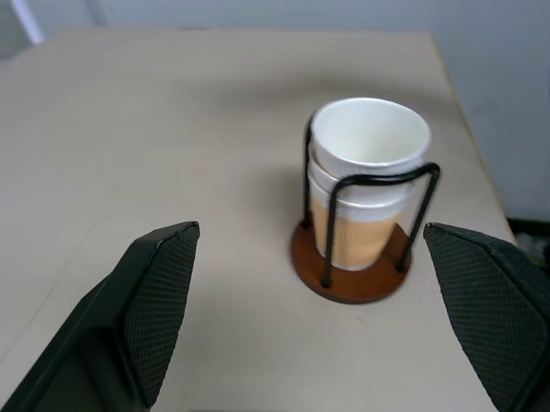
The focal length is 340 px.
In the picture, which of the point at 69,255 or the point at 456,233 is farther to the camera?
the point at 69,255

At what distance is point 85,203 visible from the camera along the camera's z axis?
34.3 cm

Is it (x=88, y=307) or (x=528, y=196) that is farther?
(x=528, y=196)

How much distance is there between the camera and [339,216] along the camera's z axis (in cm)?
21.5

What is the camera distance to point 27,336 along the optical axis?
252mm

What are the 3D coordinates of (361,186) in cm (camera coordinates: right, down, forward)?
(5.0, -1.2, 19.3)

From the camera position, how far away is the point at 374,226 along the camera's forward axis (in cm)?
21.7

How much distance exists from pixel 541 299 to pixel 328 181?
0.151 meters

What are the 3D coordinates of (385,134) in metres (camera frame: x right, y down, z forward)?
(0.078, -0.052, 0.237)

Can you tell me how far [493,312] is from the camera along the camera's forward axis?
72 millimetres

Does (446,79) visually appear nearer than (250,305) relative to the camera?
No

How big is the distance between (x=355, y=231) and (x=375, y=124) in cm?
7.8

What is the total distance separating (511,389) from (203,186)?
1.036ft

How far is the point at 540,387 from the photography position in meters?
0.061

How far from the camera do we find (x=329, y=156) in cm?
19.9

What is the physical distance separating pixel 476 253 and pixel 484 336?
0.061 ft

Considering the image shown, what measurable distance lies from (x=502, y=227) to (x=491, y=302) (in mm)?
282

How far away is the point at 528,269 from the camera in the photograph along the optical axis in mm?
69

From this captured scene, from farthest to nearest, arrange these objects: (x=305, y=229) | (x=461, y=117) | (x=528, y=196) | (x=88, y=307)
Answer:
(x=528, y=196) → (x=461, y=117) → (x=305, y=229) → (x=88, y=307)

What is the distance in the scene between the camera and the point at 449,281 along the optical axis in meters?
0.090

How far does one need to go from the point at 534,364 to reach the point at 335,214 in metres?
0.150

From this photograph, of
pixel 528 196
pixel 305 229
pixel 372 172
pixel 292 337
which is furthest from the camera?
pixel 528 196

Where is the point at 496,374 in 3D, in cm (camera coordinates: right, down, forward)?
(4.7, 3.5, 7.0)
